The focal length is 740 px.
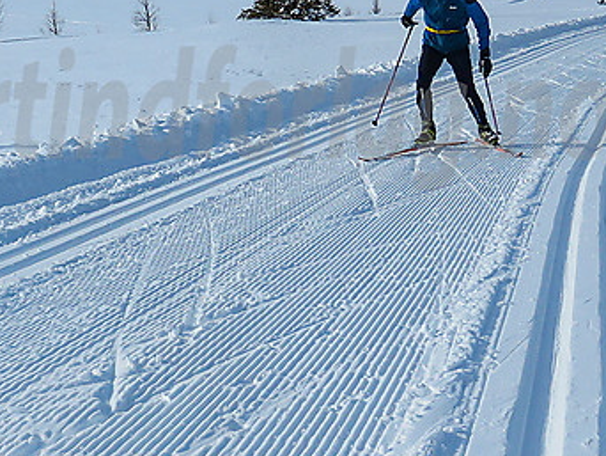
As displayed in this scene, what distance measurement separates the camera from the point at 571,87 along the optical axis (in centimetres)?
1285

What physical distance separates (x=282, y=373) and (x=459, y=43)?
5.81 meters

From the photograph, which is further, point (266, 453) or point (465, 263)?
point (465, 263)

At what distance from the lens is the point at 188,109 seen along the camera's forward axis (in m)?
9.46

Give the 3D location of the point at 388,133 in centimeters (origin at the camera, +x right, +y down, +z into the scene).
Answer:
(99, -116, 908)

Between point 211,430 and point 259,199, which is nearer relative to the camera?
point 211,430

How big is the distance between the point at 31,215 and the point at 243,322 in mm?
2420

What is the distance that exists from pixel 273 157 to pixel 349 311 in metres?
3.79

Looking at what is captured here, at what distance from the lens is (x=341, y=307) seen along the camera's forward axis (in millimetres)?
4346

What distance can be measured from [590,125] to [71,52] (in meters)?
12.6

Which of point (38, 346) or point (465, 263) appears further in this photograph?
point (465, 263)

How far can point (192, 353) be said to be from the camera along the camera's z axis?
12.3ft

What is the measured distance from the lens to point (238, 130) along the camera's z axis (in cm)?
910

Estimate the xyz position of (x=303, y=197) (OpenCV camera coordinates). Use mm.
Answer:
(-17, -275, 6419)

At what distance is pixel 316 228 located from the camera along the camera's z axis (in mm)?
5675

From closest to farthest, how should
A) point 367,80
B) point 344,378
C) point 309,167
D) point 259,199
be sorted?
point 344,378 → point 259,199 → point 309,167 → point 367,80

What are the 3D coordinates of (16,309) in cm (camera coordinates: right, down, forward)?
(-165, 47, 413)

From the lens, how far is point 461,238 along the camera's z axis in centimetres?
555

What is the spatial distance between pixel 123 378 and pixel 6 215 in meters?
2.72

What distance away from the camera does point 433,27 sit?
838cm

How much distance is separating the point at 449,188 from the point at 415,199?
1.72 ft

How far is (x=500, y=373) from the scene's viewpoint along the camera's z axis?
3.71 m

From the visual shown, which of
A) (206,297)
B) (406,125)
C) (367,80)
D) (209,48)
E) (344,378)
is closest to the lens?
(344,378)
